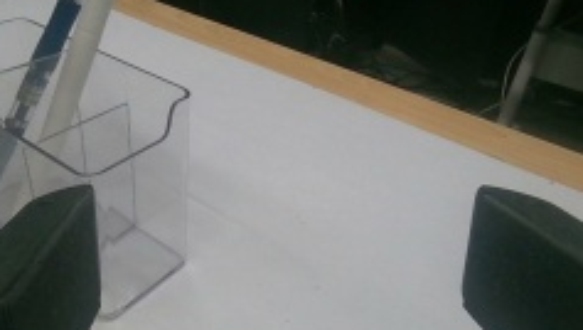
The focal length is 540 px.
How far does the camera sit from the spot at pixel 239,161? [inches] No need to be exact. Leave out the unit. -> 15
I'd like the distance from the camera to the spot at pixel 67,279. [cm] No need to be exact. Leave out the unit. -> 7
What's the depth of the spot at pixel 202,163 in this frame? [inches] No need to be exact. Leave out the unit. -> 14
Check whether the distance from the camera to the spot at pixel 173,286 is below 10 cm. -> no
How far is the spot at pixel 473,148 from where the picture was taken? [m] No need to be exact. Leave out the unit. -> 0.46
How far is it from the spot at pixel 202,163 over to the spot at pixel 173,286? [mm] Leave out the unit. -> 115
